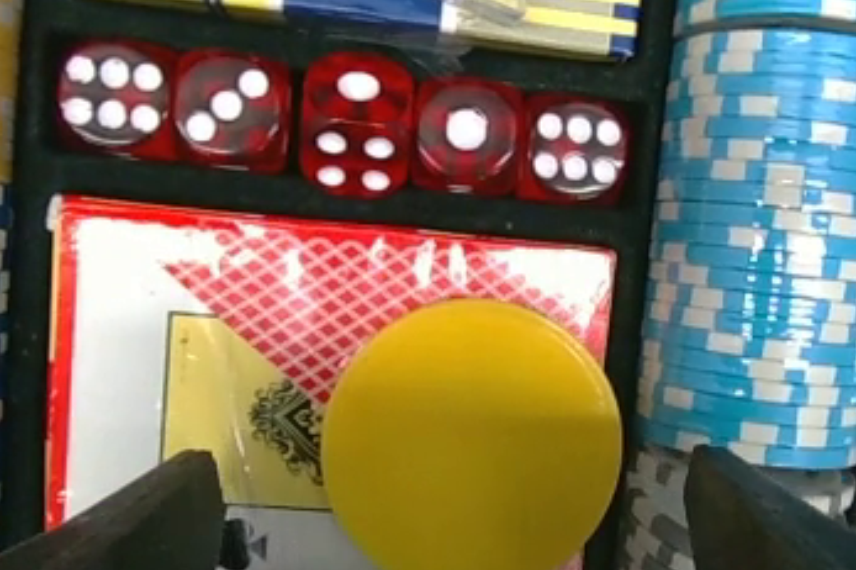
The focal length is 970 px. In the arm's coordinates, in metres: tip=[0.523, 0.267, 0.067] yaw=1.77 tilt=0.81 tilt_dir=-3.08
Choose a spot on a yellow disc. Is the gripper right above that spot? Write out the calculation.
Yellow disc: pixel (472, 430)
Where the gripper would land: (448, 460)
Error right in the picture ≈ 0.004 m
Error up in the picture ≈ 0.005 m
Picture right, in the arm's axes = (cos(yaw), sin(yaw)) = (cos(1.77), sin(1.77)) = (-0.198, 0.980)
Picture up, in the arm's axes = (-sin(yaw), cos(yaw)) = (-0.980, -0.198)
Move = error right × picture right + error up × picture up = 0.004 × (-0.198, 0.980) + 0.005 × (-0.980, -0.198) = (-0.006, 0.003) m
New position = tip + move = (0.523, 0.267) + (-0.006, 0.003) = (0.517, 0.270) m
Distance to move = √((-0.006)² + 0.003²) = 0.007 m
Lined up (within 0.02 m)? 0.007 < 0.02, so yes
